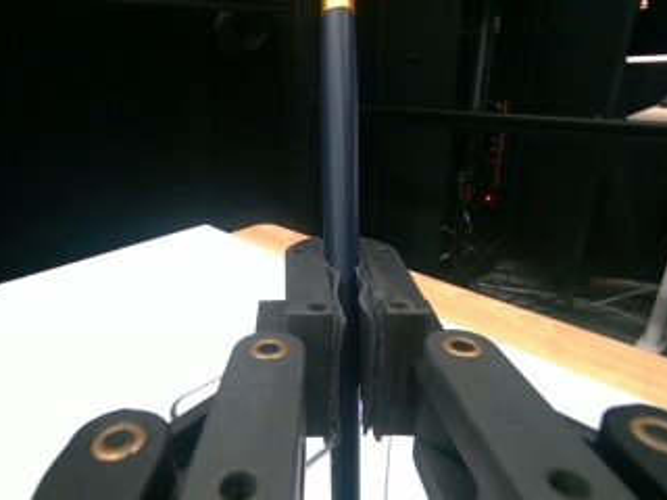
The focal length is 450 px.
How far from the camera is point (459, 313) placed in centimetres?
42.8

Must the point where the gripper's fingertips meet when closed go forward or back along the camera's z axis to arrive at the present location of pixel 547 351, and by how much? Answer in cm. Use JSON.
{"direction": "forward", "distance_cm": 26.3}

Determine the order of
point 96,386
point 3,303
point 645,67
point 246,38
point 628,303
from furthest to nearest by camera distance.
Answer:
point 628,303 > point 645,67 > point 246,38 > point 3,303 > point 96,386

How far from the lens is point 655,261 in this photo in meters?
1.72

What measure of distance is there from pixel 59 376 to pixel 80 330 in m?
0.06

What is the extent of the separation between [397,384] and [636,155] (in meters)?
1.90

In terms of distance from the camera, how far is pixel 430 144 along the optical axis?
1.59m

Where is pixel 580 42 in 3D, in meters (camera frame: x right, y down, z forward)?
(0.737, -0.623, 1.415)

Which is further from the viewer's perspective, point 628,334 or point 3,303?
point 628,334

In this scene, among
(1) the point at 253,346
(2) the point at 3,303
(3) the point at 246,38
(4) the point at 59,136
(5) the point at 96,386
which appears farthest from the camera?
(3) the point at 246,38

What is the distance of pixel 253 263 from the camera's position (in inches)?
19.18

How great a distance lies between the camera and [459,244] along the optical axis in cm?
183.4

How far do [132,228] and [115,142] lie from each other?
0.627 ft

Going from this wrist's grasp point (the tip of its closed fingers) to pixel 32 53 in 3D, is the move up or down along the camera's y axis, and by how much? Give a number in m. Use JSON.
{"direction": "up", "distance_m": 0.363}

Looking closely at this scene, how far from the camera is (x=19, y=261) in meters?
0.81

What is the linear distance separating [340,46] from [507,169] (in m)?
2.02

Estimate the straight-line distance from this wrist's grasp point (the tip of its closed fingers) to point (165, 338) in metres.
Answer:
0.28

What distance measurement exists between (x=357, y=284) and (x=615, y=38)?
59.84 inches

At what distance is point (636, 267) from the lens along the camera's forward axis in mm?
1756

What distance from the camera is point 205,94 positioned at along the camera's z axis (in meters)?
1.11

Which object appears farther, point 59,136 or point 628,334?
point 628,334

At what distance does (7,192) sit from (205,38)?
0.59m

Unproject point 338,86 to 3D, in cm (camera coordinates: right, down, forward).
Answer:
(0.1, -3.1, 8.7)

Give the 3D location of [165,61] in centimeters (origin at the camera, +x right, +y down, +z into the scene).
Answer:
(-38.4, -43.1, 100.5)

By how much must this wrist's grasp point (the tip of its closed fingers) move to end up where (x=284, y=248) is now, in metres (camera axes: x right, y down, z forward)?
(-0.062, -0.008, 0.455)

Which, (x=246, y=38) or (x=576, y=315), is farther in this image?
(x=576, y=315)

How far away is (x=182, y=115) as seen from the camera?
3.491ft
